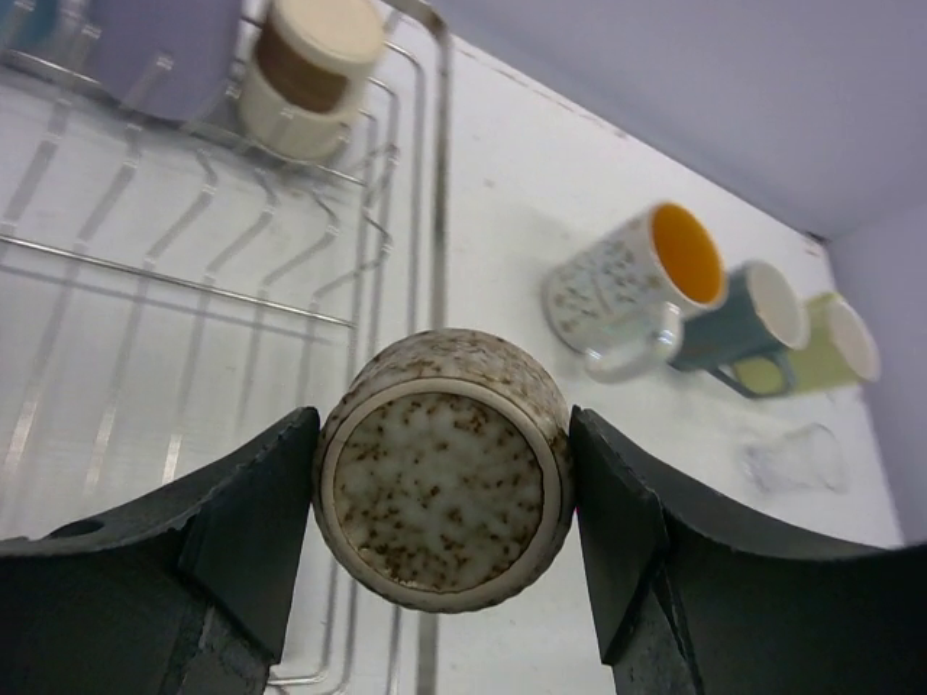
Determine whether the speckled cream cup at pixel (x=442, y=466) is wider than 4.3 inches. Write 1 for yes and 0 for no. 0
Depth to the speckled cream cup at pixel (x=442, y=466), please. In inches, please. 5.1 inches or so.
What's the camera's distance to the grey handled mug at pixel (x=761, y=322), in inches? It's roughly 18.0 inches from the lens.
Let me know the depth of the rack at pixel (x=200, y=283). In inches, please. Roughly 13.0 inches from the viewpoint.
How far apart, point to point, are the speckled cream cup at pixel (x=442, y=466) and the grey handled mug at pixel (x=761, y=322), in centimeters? Estimated: 41.2 centimeters.
